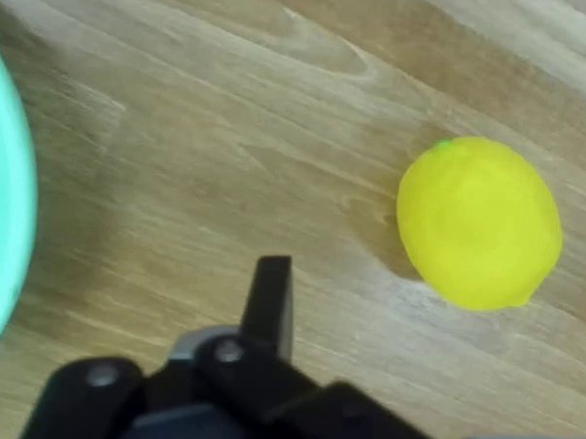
- nearer of pixel [507, 200] and pixel [128, 264]: Pixel [507, 200].
- distant one of pixel [179, 28], pixel [45, 401]: Pixel [179, 28].
- Distance (pixel [242, 260], pixel [128, 264]): 0.038 meters.
- pixel [194, 75] distance from lens: 0.243 meters.
- sensor-to-pixel [522, 16] distance: 0.259 meters.
- pixel [242, 260] camera distance: 0.252 meters.
